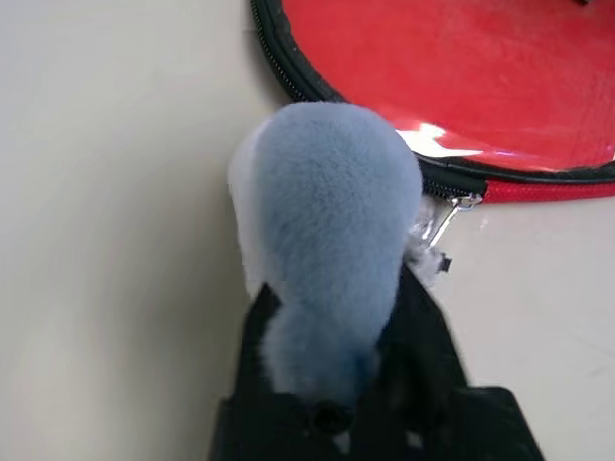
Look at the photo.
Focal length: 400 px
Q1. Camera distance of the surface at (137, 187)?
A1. It's roughly 0.150 m from the lens.

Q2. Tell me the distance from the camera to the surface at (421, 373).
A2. Looks like 0.070 m.

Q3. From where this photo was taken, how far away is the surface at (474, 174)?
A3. It's 0.144 m away.

